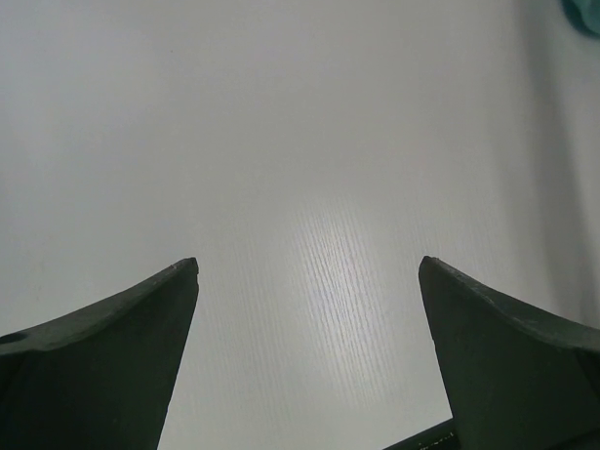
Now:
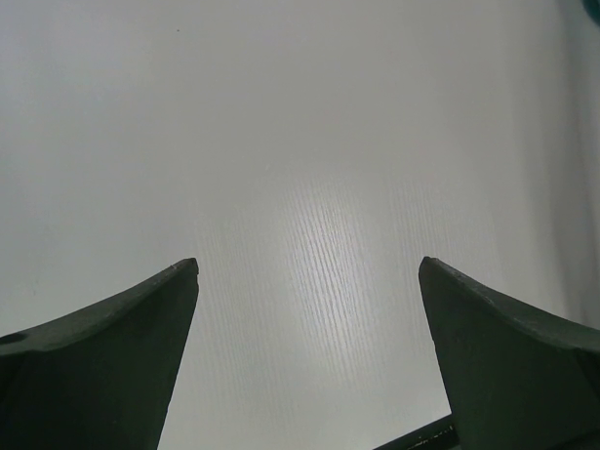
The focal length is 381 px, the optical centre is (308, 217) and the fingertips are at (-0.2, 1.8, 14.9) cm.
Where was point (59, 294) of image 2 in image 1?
[60, 297]
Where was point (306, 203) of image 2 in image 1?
[298, 209]
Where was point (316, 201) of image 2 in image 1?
[307, 207]
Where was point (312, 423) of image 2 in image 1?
[308, 427]
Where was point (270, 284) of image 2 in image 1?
[264, 287]
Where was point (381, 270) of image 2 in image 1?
[374, 274]
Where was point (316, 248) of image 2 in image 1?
[307, 252]
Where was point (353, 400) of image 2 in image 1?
[349, 404]
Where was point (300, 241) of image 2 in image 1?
[292, 246]
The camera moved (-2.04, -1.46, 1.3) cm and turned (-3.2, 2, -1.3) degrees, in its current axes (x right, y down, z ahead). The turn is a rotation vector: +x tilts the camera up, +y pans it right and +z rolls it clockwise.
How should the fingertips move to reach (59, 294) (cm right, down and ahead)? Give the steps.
In image 1: (60, 297)
Lens distortion: small
Without the rotation = (60, 297) rotated by (3.2, -2, 1.3) degrees = (42, 271)
Disparity in y = 271 − 294 = -23 px
Pixels from centre = 271 − 217 = 54 px
Depth = (focal length × move down − pixels from centre × move ahead) ÷ disparity = (381 × (-1.46) − 54 × 1.3) ÷ (-23) = (-556.26 − 70.2) ÷ (-23) = -626.46 ÷ (-23) = 27.2 cm
Right of the camera ≈ -18.0 cm
Down from the camera ≈ 5.6 cm
Offset = (right, down, depth) − fingertips = (-18.0, 5.6, 27.2) − (-0.2, 1.8, 14.9) = (-17.8, 3.8, 12.3) cm
Between the fingers? no
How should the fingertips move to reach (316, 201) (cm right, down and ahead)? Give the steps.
In image 1: (307, 207)
Lens distortion: small
Without the rotation = (307, 207) rotated by (3.2, -2, 1.3) degrees = (294, 185)
Disparity in x = 294 − 316 = -22 px
Pixels from centre = 294 − 308 = -14 px
Depth = (focal length × move right − pixels from centre × move ahead) ÷ disparity = (381 × (-2.04) − (-14) × 1.3) ÷ (-22) = (-777.24 − (-18.2)) ÷ (-22) = -759.04 ÷ (-22) = 34.5 cm
Right of the camera = (x − centre x) × depth ÷ focal length = (316 − 308) × 34.5 ÷ 381 = 0.7 cm
Down from the camera = (y − centre y) × depth ÷ focal length = (201 − 217) × 34.5 ÷ 381 = -1.4 cm
Offset = (right, down, depth) − fingertips = (0.7, -1.4, 34.5) − (-0.2, 1.8, 14.9) = (0.9, -3.2, 19.6) cm
Between the fingers? no
